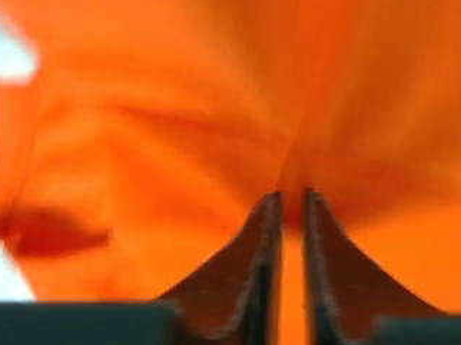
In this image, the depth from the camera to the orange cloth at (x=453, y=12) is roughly 5in.
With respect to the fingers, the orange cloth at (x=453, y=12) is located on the right.
